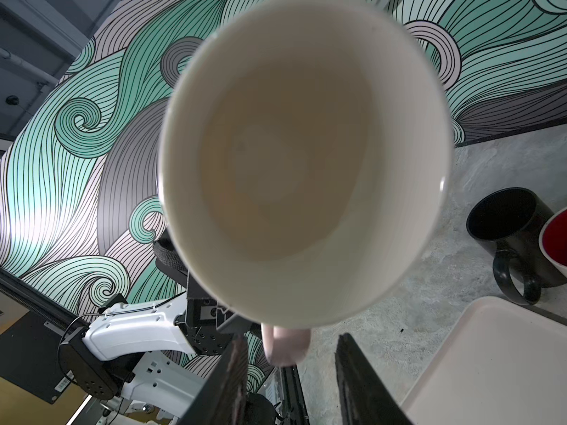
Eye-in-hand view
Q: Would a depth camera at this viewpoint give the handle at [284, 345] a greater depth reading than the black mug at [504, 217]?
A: no
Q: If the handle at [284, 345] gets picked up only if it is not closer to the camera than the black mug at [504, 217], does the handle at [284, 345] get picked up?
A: no
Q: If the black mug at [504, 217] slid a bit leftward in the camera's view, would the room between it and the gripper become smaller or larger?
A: smaller
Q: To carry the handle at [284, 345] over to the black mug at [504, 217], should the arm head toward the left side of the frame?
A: no
